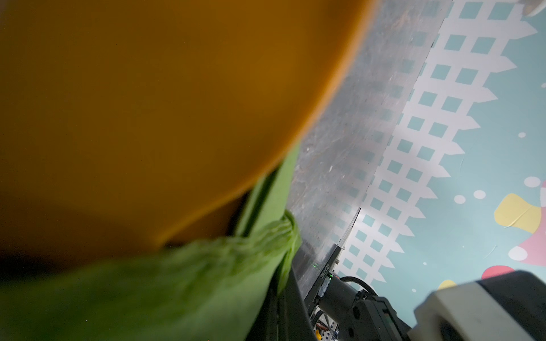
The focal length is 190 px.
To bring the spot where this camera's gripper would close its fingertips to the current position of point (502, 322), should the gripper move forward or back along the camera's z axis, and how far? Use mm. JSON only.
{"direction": "back", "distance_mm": 25}

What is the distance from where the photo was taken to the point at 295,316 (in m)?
0.062

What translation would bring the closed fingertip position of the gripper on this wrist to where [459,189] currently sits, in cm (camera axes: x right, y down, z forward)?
(45.6, 0.6, 37.9)

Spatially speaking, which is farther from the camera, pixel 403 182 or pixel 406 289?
pixel 406 289

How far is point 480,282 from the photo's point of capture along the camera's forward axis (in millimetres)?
81

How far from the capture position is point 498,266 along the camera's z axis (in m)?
0.452

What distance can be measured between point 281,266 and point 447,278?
0.675 metres

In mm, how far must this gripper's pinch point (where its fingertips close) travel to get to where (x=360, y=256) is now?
662

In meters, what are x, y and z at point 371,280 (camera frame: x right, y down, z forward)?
(0.314, 0.358, 0.632)

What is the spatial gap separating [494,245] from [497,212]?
7.7cm

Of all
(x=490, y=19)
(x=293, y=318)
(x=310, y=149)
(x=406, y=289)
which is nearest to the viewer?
(x=293, y=318)

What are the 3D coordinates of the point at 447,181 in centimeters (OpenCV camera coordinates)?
(43.4, 4.1, 48.5)

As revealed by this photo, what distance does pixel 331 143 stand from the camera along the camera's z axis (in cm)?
10.5

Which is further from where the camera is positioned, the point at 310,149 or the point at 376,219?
the point at 376,219

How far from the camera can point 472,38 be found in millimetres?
425

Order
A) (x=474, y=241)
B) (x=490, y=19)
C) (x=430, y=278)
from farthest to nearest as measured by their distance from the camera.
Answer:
1. (x=430, y=278)
2. (x=474, y=241)
3. (x=490, y=19)

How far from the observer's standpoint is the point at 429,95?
0.482 metres

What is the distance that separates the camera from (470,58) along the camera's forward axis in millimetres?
432

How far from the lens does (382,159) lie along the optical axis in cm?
56.2

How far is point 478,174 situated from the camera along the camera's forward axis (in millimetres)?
451

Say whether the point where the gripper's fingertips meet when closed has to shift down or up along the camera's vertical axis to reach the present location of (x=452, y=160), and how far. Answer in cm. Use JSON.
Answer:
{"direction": "up", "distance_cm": 5.9}

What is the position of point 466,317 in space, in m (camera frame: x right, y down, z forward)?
(0.074, 0.056, 0.074)

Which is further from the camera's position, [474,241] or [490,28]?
[474,241]

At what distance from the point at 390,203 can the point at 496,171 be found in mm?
229

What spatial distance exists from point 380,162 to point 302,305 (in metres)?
0.586

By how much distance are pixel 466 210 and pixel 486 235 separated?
63mm

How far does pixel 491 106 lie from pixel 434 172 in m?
0.172
